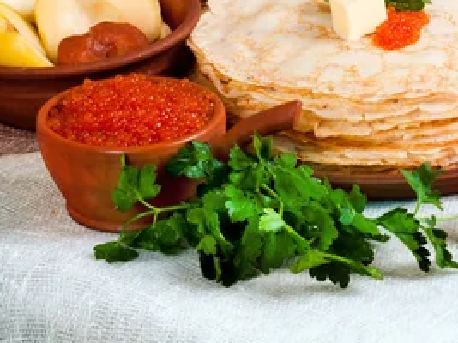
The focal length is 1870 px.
- the parsley sprig at <282, 218> range from camera: 89 cm
- the clay bowl at <48, 81> range from camera: 103 cm
- the bowl of boiled potato at <55, 33> range from camera: 106 cm
- the bowl of red caviar at <136, 139> range from camera: 93 cm
